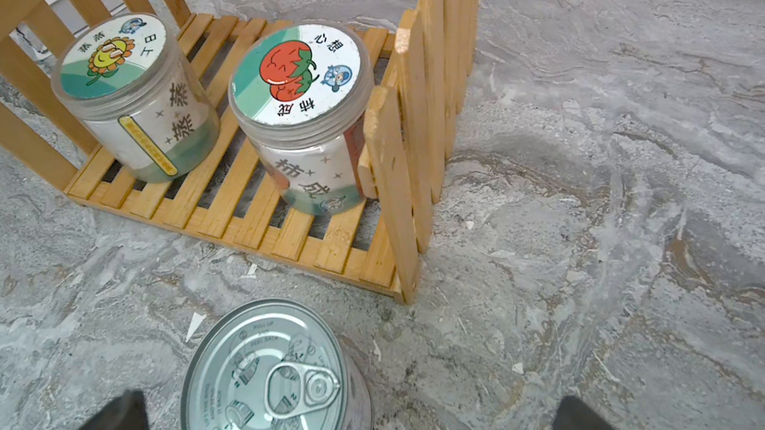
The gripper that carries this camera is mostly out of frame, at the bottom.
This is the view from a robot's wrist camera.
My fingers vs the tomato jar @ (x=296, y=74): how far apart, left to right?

Looks like 3.2cm to the left.

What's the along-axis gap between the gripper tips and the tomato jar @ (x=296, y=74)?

About 18.4cm, forward only.

